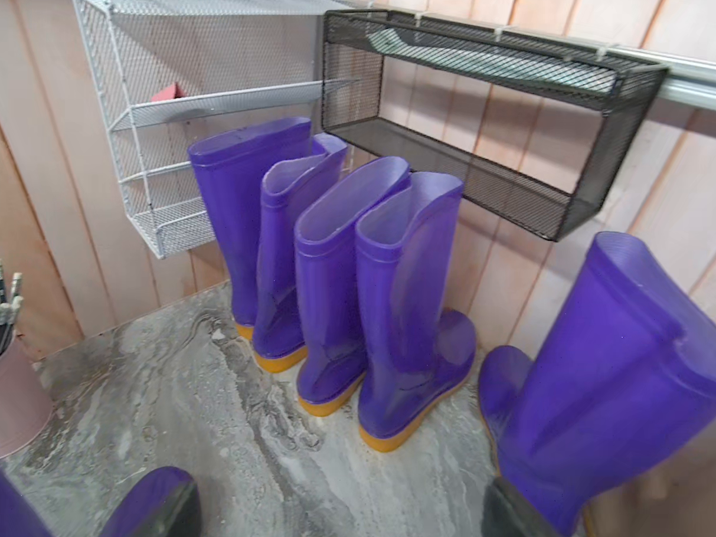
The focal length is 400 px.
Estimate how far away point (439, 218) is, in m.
0.366
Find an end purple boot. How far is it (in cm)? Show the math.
Pixel: (420, 337)
Opposite edges: (414, 173), (417, 426)
Apparent size = √((417 − 414)² + (426 − 173)²) = 253 px
Physical size ≈ 27.7 cm
Distance from the camera = focal length × physical size ÷ apparent size = 400 × 27.7 ÷ 253 = 43.8 cm
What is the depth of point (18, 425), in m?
0.425
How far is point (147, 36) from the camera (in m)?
0.481
